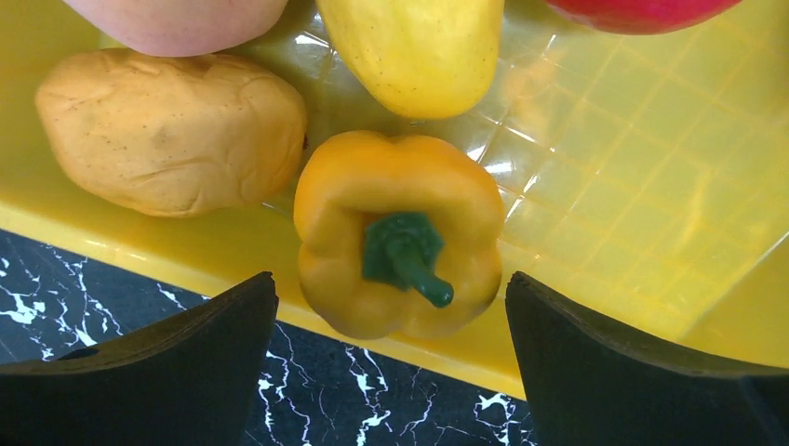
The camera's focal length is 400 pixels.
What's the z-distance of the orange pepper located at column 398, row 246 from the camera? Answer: roughly 125 millimetres
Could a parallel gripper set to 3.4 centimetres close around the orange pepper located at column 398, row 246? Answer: no
